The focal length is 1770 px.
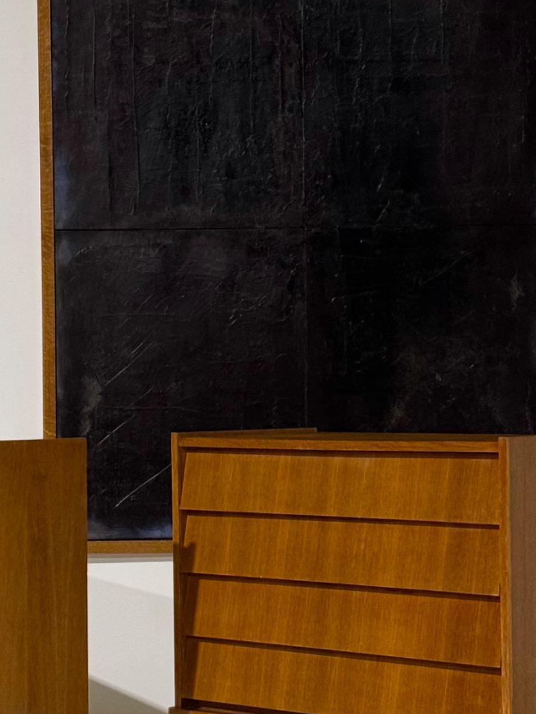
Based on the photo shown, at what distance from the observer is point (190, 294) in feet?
16.6

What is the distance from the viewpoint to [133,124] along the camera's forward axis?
507 centimetres

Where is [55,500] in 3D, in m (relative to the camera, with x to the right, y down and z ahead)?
(-0.44, 0.30, 3.67)

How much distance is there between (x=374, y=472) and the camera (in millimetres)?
3682

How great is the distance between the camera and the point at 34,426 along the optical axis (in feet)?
16.6

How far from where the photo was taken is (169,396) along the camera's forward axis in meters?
5.05

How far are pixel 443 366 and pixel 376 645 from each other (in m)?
1.56

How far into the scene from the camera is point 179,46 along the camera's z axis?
508 centimetres

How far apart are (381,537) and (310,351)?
145 centimetres

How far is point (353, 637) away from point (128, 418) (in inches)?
59.9

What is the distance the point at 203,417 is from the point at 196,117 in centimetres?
86

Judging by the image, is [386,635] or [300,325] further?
[300,325]

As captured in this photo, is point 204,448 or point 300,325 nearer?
point 204,448

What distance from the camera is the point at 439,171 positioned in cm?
511

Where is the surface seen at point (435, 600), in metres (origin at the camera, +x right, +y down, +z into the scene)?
(0.34, 0.49, 3.58)

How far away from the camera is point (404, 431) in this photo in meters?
5.11

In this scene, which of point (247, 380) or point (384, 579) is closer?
point (384, 579)

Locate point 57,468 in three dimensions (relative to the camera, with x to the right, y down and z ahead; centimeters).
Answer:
(-44, 23, 368)

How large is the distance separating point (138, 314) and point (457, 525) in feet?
5.70

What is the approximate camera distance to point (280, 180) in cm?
509

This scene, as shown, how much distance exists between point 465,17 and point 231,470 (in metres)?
1.84
